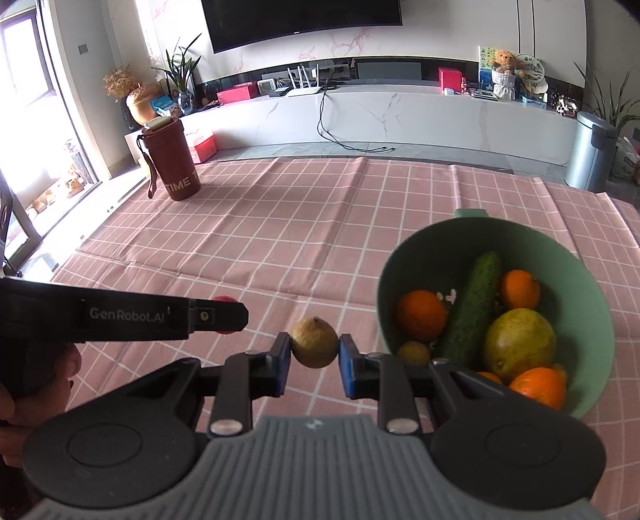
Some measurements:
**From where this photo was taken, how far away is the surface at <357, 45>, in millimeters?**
1380mm.

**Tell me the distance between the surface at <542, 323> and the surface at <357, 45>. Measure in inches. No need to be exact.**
71in.

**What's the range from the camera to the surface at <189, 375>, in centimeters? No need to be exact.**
8cm.

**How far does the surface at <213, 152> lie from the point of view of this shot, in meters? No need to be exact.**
1.85m.

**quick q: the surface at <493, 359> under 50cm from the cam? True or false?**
True.

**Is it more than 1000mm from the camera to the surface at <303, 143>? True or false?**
True.

